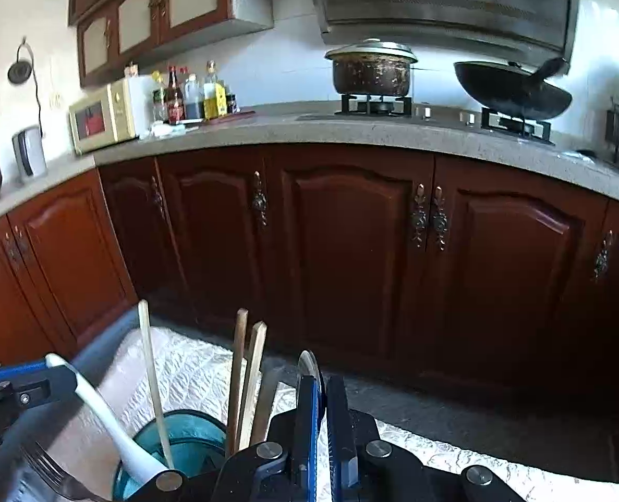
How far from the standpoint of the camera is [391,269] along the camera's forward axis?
75.6 cm

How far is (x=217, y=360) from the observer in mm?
361

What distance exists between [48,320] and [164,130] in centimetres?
82.8

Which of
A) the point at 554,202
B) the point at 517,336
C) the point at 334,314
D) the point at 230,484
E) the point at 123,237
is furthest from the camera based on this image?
the point at 123,237

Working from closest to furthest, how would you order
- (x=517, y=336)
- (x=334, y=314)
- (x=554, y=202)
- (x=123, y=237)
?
(x=554, y=202)
(x=517, y=336)
(x=334, y=314)
(x=123, y=237)

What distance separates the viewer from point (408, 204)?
668 millimetres

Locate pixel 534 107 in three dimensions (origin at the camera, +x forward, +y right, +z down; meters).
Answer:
(0.579, 0.525, -0.374)

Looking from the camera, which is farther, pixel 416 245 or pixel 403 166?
pixel 416 245

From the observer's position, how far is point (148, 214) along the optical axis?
1.031 metres

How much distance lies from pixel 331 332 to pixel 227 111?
0.900 meters

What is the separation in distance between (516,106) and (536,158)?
0.761 feet

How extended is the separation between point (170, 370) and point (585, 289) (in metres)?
0.833

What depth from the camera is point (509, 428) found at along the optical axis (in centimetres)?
74.4

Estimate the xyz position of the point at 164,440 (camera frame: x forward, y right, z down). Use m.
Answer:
(0.194, -0.112, 0.139)

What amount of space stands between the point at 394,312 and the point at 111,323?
1.192 m

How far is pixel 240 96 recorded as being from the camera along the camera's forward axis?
1291 millimetres

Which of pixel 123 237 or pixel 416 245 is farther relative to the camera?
pixel 123 237

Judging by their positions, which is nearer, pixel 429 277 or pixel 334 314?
pixel 429 277

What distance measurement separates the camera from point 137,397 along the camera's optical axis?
34.0 centimetres

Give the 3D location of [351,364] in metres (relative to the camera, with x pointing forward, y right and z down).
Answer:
(0.958, 0.131, 0.354)

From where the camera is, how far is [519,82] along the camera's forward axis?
539 mm

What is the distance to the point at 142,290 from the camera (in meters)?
1.290

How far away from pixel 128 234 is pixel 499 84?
131.8 cm
